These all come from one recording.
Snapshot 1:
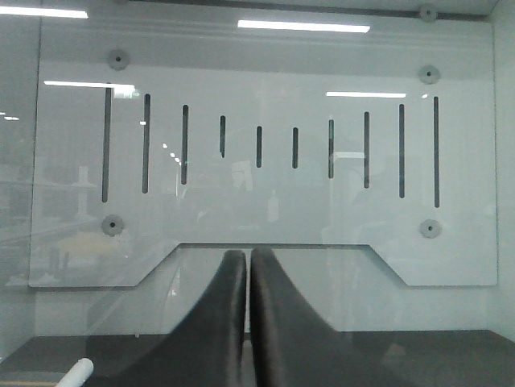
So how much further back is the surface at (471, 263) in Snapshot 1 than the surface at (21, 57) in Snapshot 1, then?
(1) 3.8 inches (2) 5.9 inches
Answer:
2
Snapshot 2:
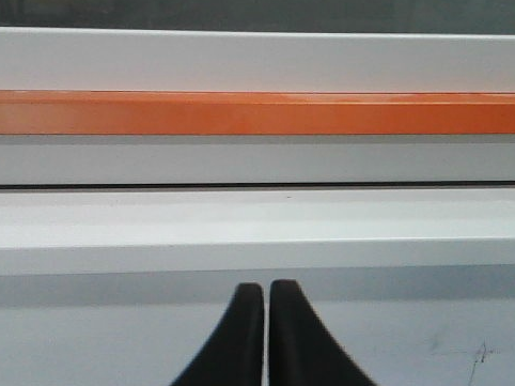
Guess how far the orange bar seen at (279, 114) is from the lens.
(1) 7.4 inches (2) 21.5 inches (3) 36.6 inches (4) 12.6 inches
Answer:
4
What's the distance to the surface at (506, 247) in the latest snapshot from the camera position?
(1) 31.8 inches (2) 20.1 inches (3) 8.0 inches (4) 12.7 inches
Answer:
4
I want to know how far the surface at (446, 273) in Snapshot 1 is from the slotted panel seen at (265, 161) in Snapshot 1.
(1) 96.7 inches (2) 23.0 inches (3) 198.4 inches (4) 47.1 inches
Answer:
2
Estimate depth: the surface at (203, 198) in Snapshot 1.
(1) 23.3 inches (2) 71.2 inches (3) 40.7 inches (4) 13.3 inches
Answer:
3
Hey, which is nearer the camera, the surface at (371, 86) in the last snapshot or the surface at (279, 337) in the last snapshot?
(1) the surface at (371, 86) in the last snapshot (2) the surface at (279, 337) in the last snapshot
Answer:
2
